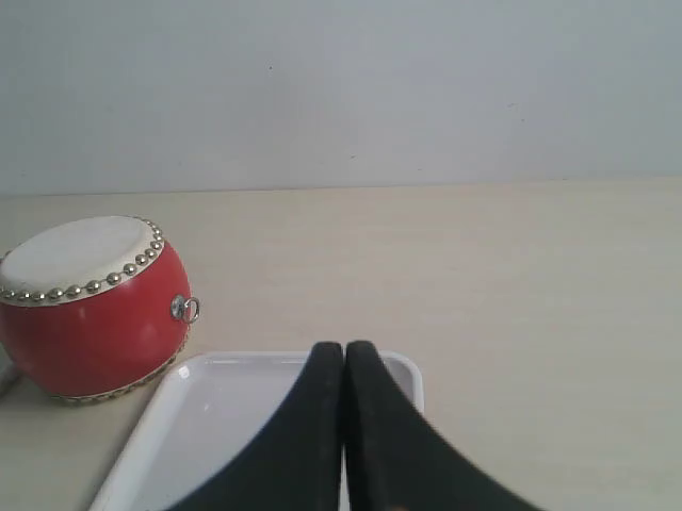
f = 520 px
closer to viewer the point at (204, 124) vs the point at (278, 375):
The point at (278, 375)
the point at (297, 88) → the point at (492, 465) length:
458 mm
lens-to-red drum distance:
349 mm
